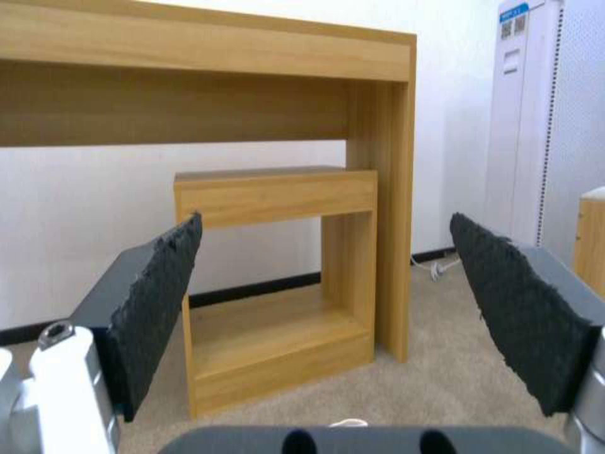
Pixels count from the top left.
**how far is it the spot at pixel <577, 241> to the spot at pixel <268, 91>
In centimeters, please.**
112.3

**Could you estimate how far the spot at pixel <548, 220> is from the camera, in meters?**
1.245

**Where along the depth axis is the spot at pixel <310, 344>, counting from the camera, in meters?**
0.912

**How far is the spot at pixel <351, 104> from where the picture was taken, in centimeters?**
113.6

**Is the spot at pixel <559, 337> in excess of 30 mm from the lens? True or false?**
true

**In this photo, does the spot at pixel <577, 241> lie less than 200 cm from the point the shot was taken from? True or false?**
true

